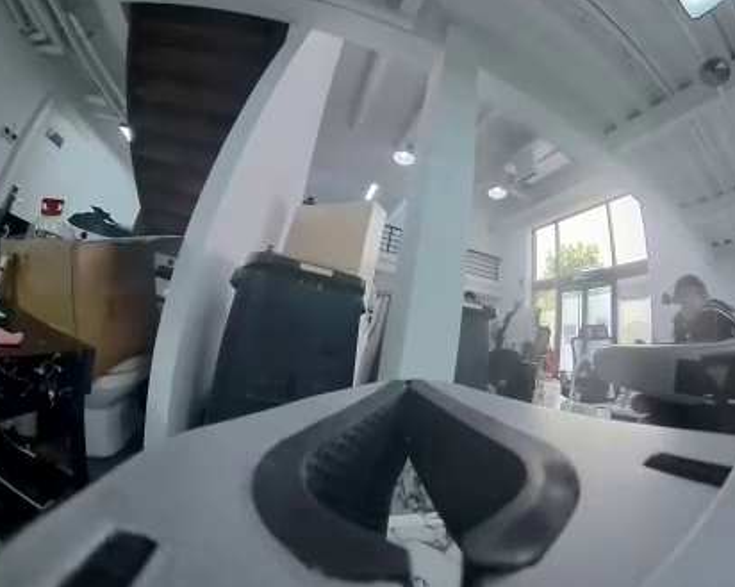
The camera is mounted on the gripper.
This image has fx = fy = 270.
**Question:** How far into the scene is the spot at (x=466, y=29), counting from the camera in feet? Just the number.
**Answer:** 3.7

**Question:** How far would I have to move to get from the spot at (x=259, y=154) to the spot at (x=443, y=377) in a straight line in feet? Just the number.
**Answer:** 4.4

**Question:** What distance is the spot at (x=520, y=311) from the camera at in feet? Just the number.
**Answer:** 6.6

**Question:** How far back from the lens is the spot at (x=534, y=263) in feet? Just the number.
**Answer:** 20.6

